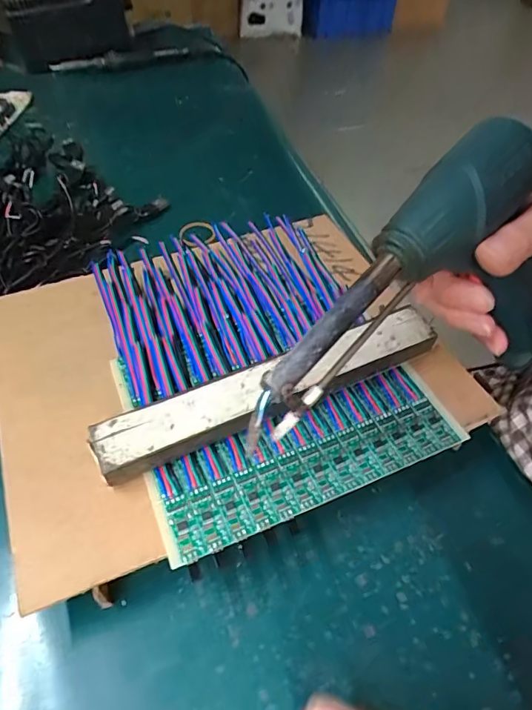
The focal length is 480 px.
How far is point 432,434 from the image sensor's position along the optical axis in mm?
257

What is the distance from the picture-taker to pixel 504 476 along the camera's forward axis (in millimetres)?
285

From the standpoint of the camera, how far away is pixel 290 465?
9.63 inches

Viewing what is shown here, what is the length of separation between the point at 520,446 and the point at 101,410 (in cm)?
26.0

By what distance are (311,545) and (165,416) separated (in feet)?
0.342

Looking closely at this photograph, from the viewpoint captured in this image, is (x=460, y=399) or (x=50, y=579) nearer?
(x=50, y=579)

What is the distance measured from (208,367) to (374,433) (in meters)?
0.104

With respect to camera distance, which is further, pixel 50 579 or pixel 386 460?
pixel 386 460

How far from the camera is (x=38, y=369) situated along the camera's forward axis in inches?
11.41

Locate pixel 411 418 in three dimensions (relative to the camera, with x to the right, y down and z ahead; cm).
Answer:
(8.1, 3.5, 26.4)

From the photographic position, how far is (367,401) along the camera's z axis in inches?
10.68

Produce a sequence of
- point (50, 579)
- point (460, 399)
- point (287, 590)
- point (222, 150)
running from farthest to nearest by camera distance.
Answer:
point (222, 150), point (460, 399), point (287, 590), point (50, 579)

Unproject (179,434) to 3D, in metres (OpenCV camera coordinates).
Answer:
(-0.042, 0.039, 0.232)

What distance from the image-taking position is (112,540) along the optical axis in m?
0.221

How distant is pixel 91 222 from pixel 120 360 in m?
0.192

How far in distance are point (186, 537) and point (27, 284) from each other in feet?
0.751

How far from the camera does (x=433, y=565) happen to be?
0.249m

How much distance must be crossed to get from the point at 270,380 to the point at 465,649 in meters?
0.158

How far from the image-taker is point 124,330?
29.4cm

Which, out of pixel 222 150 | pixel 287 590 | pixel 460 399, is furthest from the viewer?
pixel 222 150

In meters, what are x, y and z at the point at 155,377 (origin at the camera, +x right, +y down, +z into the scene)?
(-0.064, 0.013, 0.276)

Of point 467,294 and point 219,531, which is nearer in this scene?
point 219,531

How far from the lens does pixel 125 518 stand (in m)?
0.227
